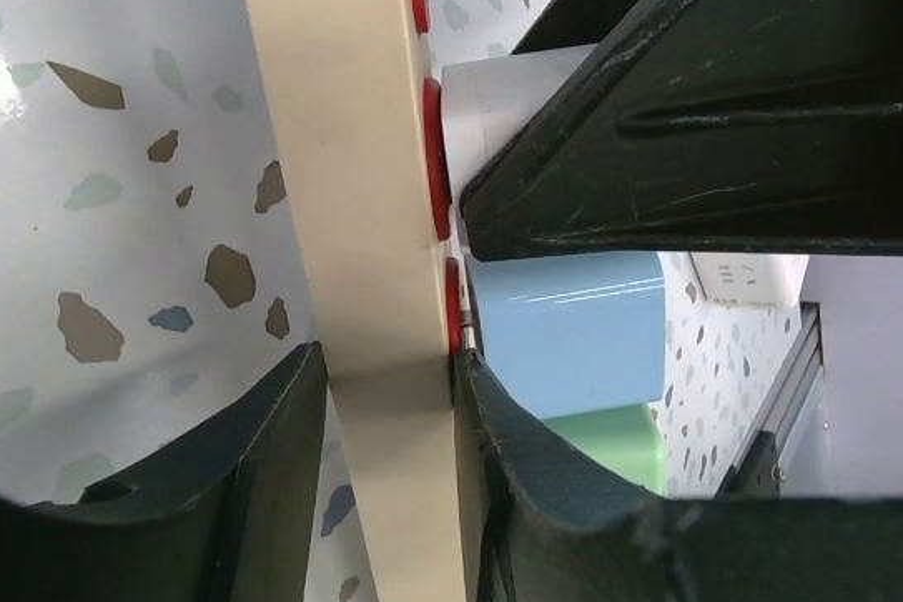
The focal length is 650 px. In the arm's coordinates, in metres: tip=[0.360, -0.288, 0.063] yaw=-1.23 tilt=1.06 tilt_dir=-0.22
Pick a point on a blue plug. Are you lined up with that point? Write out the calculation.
Blue plug: pixel (571, 333)
Going straight down, the gripper lands at: (385, 360)
Error right in the image ≈ 0.025 m
Error up in the image ≈ 0.007 m
Image right, in the arm's axes = (cos(yaw), sin(yaw)) = (cos(-1.23), sin(-1.23)) = (0.334, -0.942)
Image up, in the arm's axes = (-sin(yaw), cos(yaw)) = (0.942, 0.334)
Move = error right × image right + error up × image up = 0.025 × (0.334, -0.942) + 0.007 × (0.942, 0.334) = (0.015, -0.021) m
Target = tip + move = (0.360, -0.288) + (0.015, -0.021) = (0.375, -0.309) m
Distance to move = √(0.015² + (-0.021)²) = 0.026 m
Lined up (within 0.02 m)? 0.026 ≥ 0.02, so no
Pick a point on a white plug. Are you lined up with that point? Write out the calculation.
White plug: pixel (503, 98)
Going straight down, the gripper lands at: (385, 360)
Error right in the image ≈ 0.002 m
Error up in the image ≈ 0.054 m
Image right, in the arm's axes = (cos(yaw), sin(yaw)) = (cos(-1.23), sin(-1.23)) = (0.334, -0.942)
Image up, in the arm's axes = (-sin(yaw), cos(yaw)) = (0.942, 0.334)
Move = error right × image right + error up × image up = 0.002 × (0.334, -0.942) + 0.054 × (0.942, 0.334) = (0.052, 0.016) m
Target = tip + move = (0.360, -0.288) + (0.052, 0.016) = (0.412, -0.272) m
Distance to move = √(0.052² + 0.016²) = 0.054 m
Lined up (within 0.02 m)? 0.054 ≥ 0.02, so no
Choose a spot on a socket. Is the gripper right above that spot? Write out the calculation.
Socket: pixel (345, 132)
Going straight down, the gripper lands at: (385, 360)
Error right in the image ≈ -0.024 m
Error up in the image ≈ 0.047 m
Image right, in the arm's axes = (cos(yaw), sin(yaw)) = (cos(-1.23), sin(-1.23)) = (0.334, -0.942)
Image up, in the arm's axes = (-sin(yaw), cos(yaw)) = (0.942, 0.334)
Move = error right × image right + error up × image up = -0.024 × (0.334, -0.942) + 0.047 × (0.942, 0.334) = (0.036, 0.038) m
Target = tip + move = (0.360, -0.288) + (0.036, 0.038) = (0.396, -0.250) m
Distance to move = √(0.036² + 0.038²) = 0.052 m
Lined up (within 0.02 m)? 0.052 ≥ 0.02, so no
